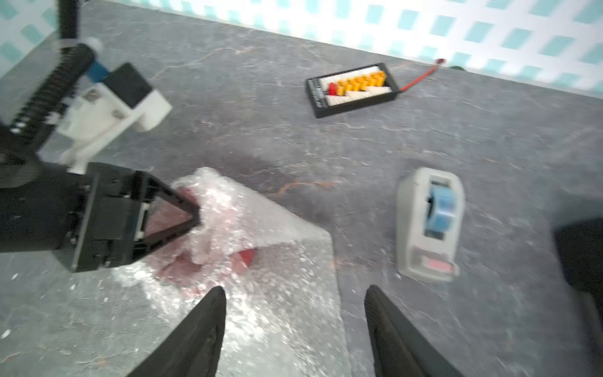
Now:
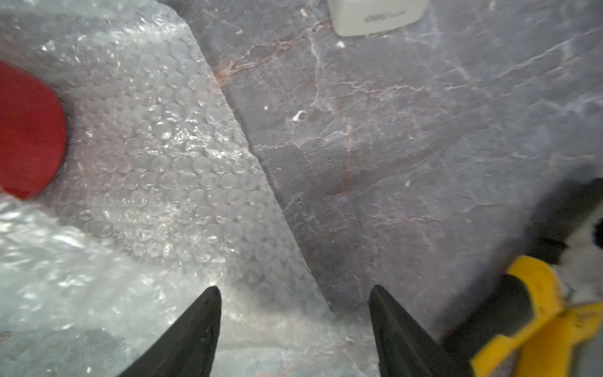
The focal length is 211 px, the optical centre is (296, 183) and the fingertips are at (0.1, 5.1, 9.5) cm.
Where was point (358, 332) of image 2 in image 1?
out of view
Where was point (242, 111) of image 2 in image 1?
[341, 287]
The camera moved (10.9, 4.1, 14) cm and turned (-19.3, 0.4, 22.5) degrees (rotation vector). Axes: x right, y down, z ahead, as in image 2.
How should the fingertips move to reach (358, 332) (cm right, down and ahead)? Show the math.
Same point in image 1: out of view, so can't triangulate
Depth by eye ~ 11.9 cm
Right of the camera ~ 3.5 cm
Down from the camera ~ 7.8 cm
From the fingertips = (right, down, depth) - fingertips = (3.5, 7.8, 11.9) - (0.1, 5.1, 9.5) = (3.4, 2.7, 2.4) cm
Would closing now pinch that exact spot? no
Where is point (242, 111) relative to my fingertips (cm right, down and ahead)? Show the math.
Same point in image 1: (341, 287)
Lens distortion: small
Without the rotation = (341, 287) rotated by (19.3, -0.4, -22.5) degrees = (356, 188)
Disparity in x = 356 - 242 = 114 px
Pixels from centre = 356 - 296 = 60 px
Depth = (focal length * move right - pixels from centre * move ahead) / disparity = (211 * 10.9 - 60 * 14) / 114 = (2299.9 - 840) / 114 = 1459.9 / 114 = 12.8 cm
Right of the camera ~ -3.3 cm
Down from the camera ~ -4.0 cm
From the fingertips = (right, down, depth) - fingertips = (-3.3, -4.0, 12.8) - (0.1, 5.1, 9.5) = (-3.4, -9.1, 3.3) cm
Would closing now pinch that exact spot? no
